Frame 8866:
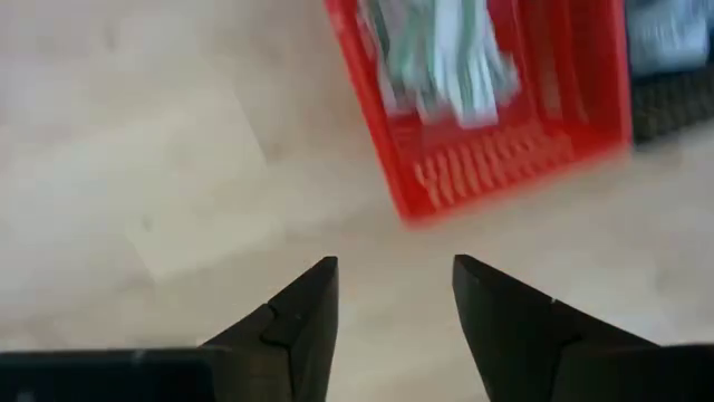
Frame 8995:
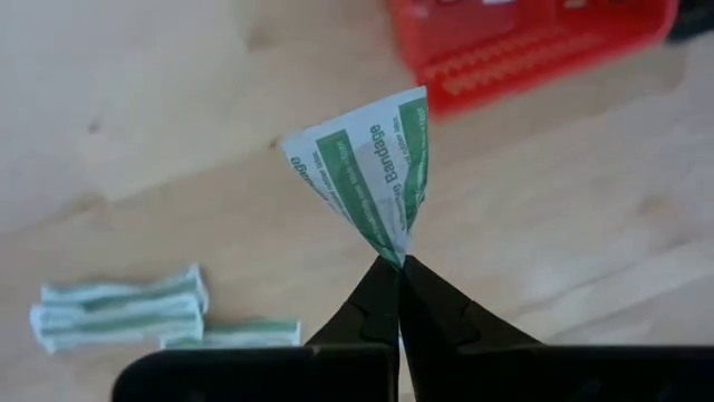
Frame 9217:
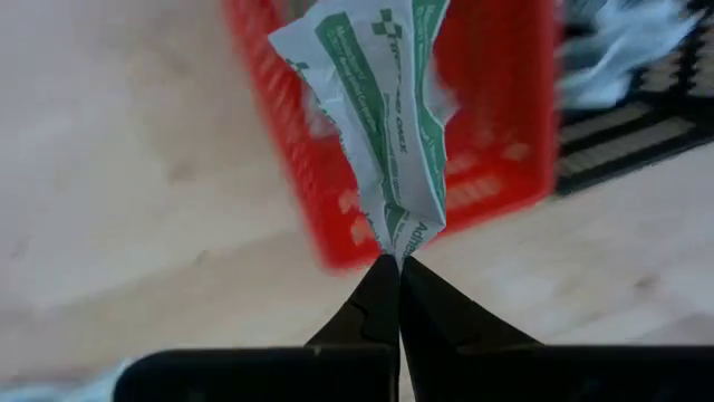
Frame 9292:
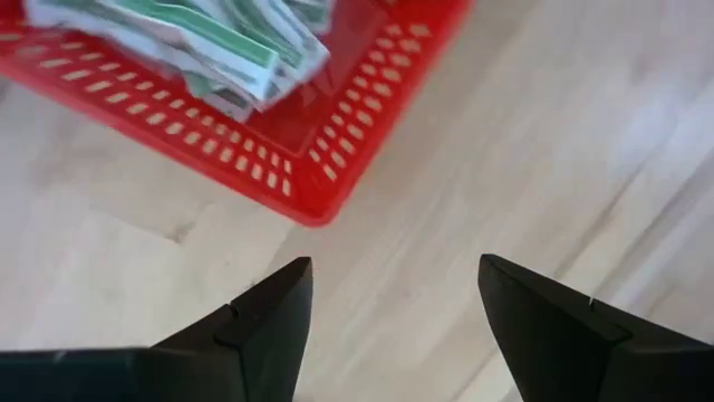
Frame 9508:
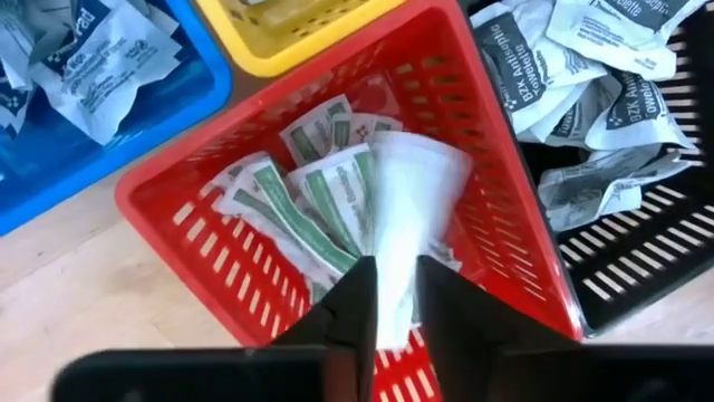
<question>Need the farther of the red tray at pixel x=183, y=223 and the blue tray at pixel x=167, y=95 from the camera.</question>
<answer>The blue tray is more distant.</answer>
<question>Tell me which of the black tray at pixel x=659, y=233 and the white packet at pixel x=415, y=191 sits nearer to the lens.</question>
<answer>It looks like the white packet is nearer.</answer>
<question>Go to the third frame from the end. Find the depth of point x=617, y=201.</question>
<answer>It's 10.3 in away.</answer>
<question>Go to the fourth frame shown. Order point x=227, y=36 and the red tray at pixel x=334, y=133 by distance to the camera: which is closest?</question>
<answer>Closer: point x=227, y=36</answer>
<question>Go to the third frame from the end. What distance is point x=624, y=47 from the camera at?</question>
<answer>Roughly 6.4 in from the viewpoint.</answer>
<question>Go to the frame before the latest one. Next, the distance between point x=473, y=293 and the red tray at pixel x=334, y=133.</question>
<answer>My estimate is 6.3 in.</answer>
